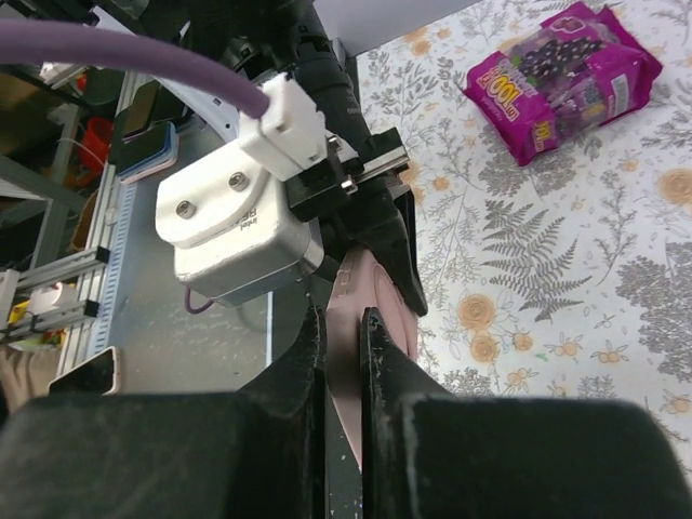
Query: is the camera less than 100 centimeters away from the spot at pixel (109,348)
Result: Yep.
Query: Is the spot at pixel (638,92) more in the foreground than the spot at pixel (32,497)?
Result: Nope.
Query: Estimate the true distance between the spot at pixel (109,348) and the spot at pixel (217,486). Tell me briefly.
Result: Looks like 77.0 centimeters.
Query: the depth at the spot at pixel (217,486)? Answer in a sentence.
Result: The camera is 3.6 centimeters from the spot at pixel (217,486).
